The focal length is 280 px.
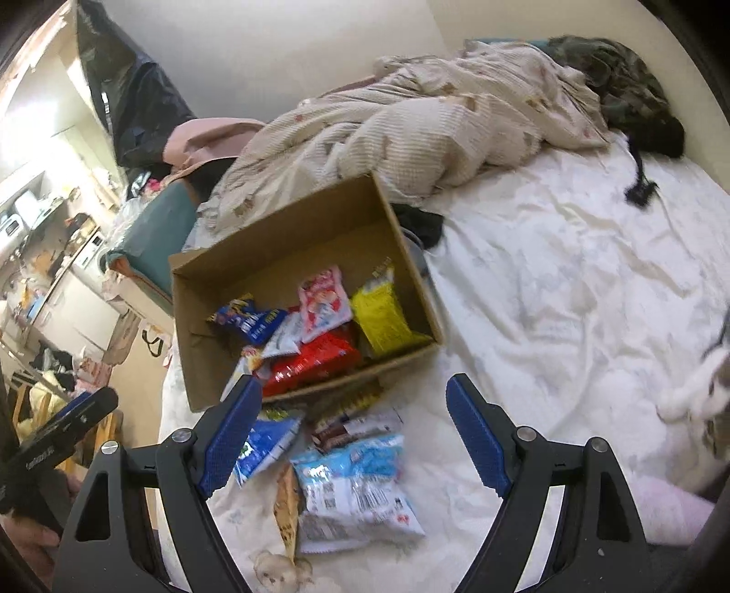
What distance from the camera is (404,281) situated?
32.0 centimetres

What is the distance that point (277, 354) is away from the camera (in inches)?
10.82

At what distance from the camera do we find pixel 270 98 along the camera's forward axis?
49.32 inches

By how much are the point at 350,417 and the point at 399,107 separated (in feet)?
1.62

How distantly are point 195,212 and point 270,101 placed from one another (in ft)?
3.18

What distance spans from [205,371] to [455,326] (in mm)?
306

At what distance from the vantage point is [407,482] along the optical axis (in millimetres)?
220

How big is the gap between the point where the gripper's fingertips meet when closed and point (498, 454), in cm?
7.7

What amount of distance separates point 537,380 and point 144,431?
1658 millimetres

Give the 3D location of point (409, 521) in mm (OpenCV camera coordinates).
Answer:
(48, 186, 183)

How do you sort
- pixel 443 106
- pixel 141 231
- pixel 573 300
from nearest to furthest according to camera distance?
1. pixel 573 300
2. pixel 443 106
3. pixel 141 231

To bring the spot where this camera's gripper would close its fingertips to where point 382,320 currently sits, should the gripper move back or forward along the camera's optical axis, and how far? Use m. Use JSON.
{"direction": "forward", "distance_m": 0.143}

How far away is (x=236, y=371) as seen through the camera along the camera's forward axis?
0.28 meters

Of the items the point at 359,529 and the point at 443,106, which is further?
the point at 443,106

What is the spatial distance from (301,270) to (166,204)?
2.027ft

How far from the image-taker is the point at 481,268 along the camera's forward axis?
322 millimetres

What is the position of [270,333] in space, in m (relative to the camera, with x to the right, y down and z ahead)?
(-0.096, 0.035, 0.312)

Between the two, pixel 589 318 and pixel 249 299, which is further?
pixel 249 299

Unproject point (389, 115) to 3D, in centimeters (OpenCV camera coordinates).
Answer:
(6.4, -33.6, 41.9)

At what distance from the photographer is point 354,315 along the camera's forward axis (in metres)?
0.28

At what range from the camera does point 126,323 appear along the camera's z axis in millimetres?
1985

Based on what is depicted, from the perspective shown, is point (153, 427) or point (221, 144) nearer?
point (221, 144)

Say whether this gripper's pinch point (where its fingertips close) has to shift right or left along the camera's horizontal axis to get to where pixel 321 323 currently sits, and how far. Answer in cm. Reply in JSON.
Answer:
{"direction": "left", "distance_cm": 3.4}

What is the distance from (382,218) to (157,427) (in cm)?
144.0

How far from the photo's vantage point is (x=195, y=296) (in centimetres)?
34.0

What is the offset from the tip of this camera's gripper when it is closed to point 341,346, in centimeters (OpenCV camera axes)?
(-1.2, 0.4, 12.7)

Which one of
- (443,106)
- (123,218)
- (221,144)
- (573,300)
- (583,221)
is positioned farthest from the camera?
(221,144)
